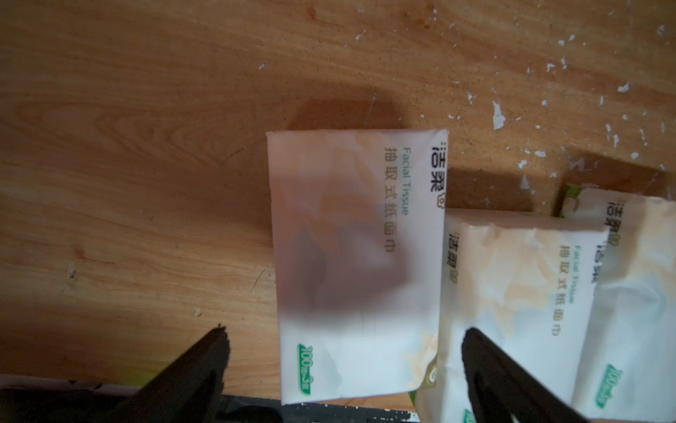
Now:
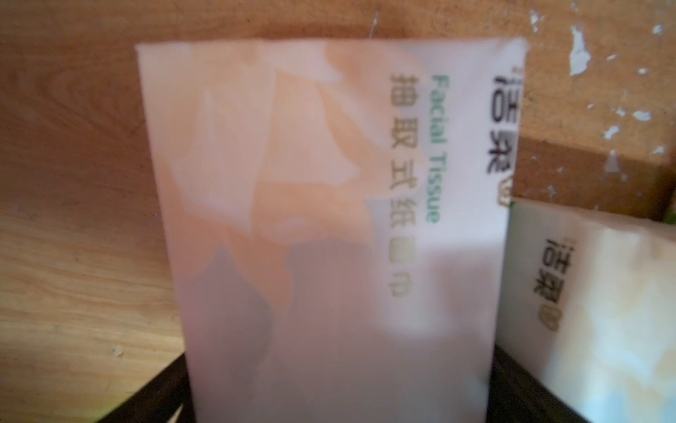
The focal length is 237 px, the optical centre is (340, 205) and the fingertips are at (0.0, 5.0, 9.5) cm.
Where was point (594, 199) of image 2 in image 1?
[515, 206]
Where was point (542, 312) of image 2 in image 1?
[450, 274]
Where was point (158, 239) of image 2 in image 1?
[232, 232]
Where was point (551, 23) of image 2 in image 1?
[480, 99]
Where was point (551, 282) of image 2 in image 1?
[452, 257]
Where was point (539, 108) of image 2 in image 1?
[476, 149]
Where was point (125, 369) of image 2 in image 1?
[201, 325]
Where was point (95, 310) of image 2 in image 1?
[185, 282]
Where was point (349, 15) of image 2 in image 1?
[358, 95]
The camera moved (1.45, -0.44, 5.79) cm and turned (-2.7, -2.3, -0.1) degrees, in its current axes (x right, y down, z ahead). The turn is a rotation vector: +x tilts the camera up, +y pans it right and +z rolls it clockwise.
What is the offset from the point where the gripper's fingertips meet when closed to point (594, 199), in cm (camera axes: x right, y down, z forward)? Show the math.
In image 1: (515, 206)
Lens distortion: small
Without the rotation = (515, 206) rotated by (2.7, 2.3, 0.1) degrees = (530, 195)
Shift in x = 530 - 594 = -64 px
Pixels from centre = 530 - 340 = 190 px
Depth = (focal length * move right - pixels from centre * move ahead) / shift = (237 * 1.45 - 190 * 5.79) / (-64) = (343.65 - 1100.1) / (-64) = -756.45 / (-64) = 11.8 cm
Right of the camera = (x - centre x) * depth / focal length = (594 - 340) * 11.8 / 237 = 12.6 cm
Down from the camera = (y - centre y) * depth / focal length = (199 - 205) * 11.8 / 237 = -0.3 cm
Offset = (right, down, depth) - fingertips = (12.6, -0.3, 11.8) - (0.0, 5.0, 9.5) = (12.6, -5.3, 2.3) cm
Would the fingertips close on that exact spot? no
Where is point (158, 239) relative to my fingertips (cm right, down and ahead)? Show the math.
In image 1: (232, 232)
Lens distortion: small
Without the rotation = (232, 232) rotated by (2.7, 2.3, 0.1) degrees = (244, 220)
Shift in x = 244 - 158 = 86 px
Pixels from centre = 244 - 340 = -96 px
Depth = (focal length * move right - pixels from centre * move ahead) / shift = (237 * 1.45 - (-96) * 5.79) / 86 = (343.65 - (-555.84)) / 86 = 899.49 / 86 = 10.5 cm
Right of the camera = (x - centre x) * depth / focal length = (158 - 340) * 10.5 / 237 = -8.1 cm
Down from the camera = (y - centre y) * depth / focal length = (239 - 205) * 10.5 / 237 = 1.5 cm
Offset = (right, down, depth) - fingertips = (-8.1, 1.5, 10.5) - (0.0, 5.0, 9.5) = (-8.1, -3.5, 1.0) cm
Would the fingertips close on that exact spot? no
